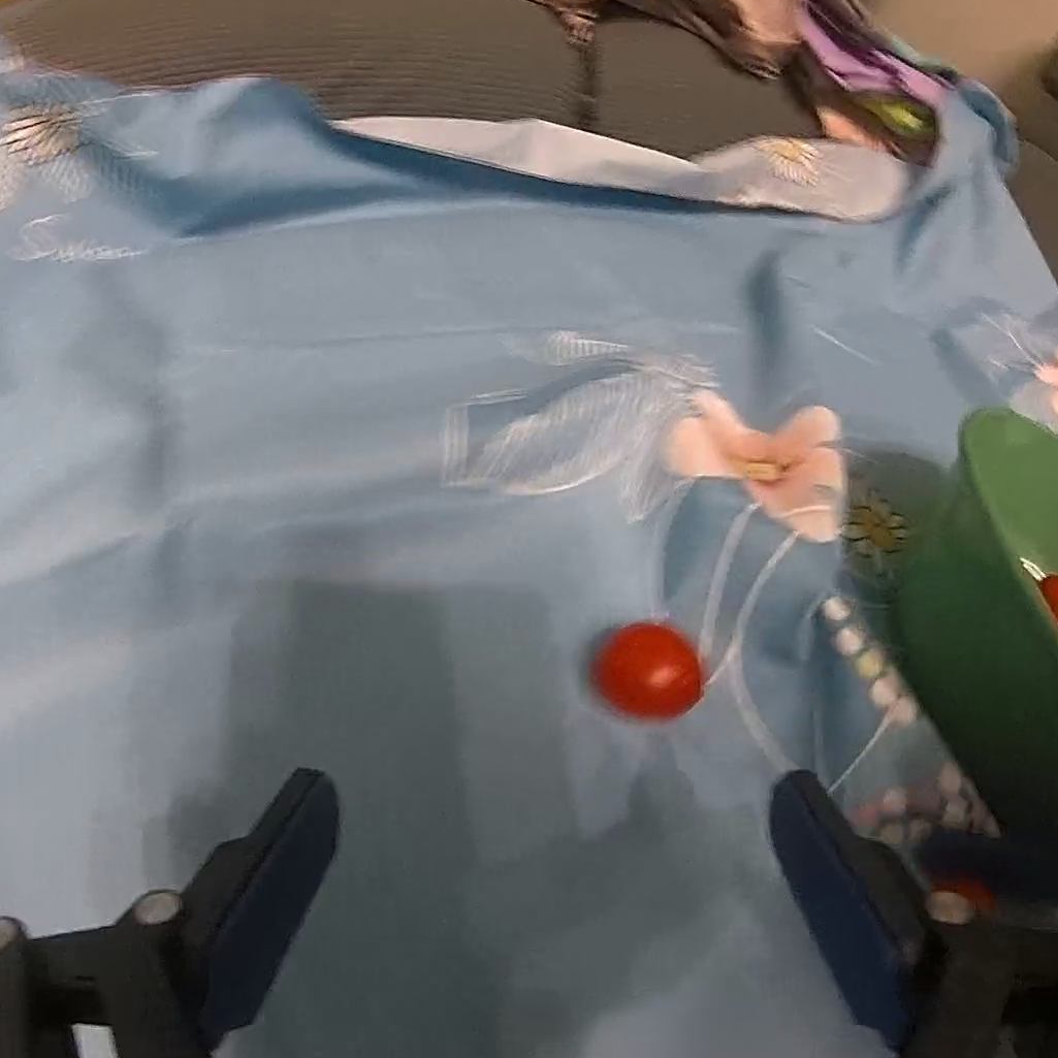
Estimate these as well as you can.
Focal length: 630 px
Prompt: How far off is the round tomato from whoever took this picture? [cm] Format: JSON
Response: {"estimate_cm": 16.9}

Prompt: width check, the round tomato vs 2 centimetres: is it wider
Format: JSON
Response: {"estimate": true}

